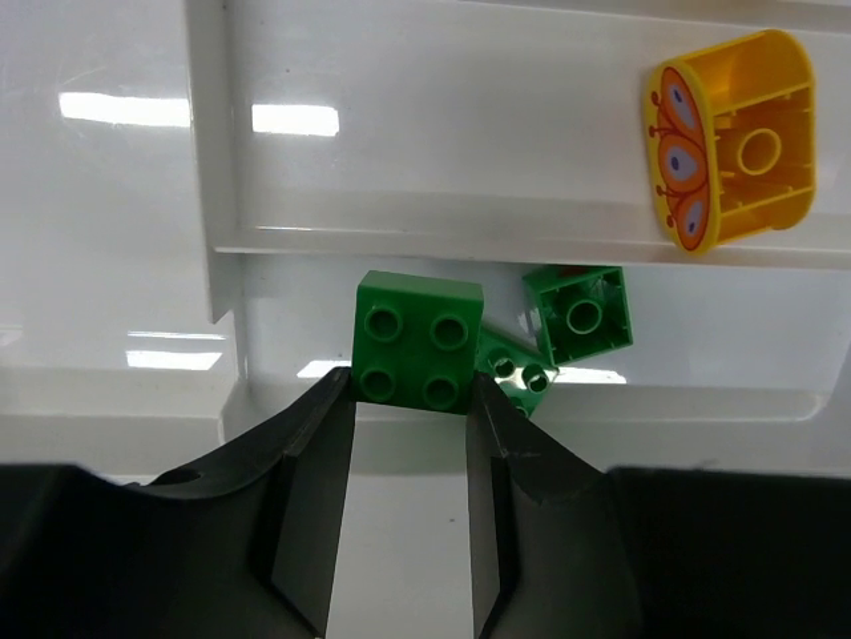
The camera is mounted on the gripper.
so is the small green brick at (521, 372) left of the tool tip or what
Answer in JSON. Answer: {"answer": false}
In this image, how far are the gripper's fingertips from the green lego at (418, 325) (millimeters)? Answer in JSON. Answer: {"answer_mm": 25}
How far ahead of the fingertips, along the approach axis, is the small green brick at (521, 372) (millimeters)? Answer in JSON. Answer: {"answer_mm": 37}
